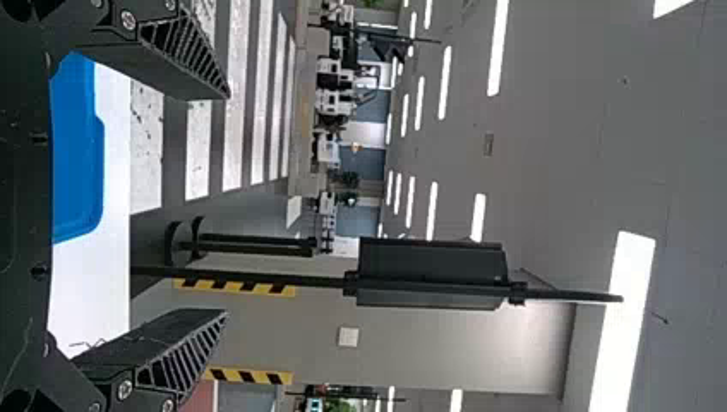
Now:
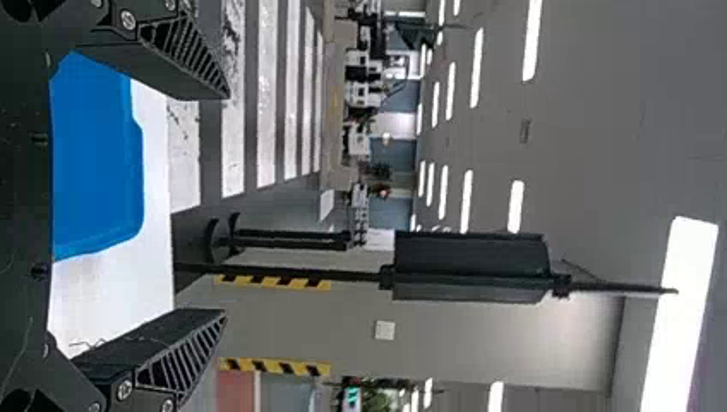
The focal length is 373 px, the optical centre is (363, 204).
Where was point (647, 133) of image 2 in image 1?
[598, 151]
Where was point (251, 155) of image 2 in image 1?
[217, 158]
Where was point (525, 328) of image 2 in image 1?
[484, 335]
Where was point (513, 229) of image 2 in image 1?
[475, 238]
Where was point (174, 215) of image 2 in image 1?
[133, 216]
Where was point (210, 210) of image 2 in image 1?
[172, 212]
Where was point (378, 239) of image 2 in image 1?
[344, 247]
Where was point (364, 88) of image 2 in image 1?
[334, 96]
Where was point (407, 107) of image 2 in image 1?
[377, 116]
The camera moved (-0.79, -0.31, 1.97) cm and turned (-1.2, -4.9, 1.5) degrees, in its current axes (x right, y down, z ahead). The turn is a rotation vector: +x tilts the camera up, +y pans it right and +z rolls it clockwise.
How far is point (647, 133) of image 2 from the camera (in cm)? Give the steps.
Match in image 1: (598, 151)
Lens distortion: small
Without the rotation = (598, 151) rotated by (1.2, 4.9, -1.5) degrees = (644, 133)
Shift in x = 644 - 647 = -3 px, too small to triangulate
Depth by eye ≈ 227.2 cm
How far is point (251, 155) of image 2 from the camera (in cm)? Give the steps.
Match in image 1: (217, 158)
Lens distortion: small
Without the rotation = (217, 158) rotated by (1.2, 4.9, -1.5) degrees = (251, 155)
Shift in x = 251 - 251 = 0 px, too small to triangulate
Depth by eye ≈ 312.3 cm
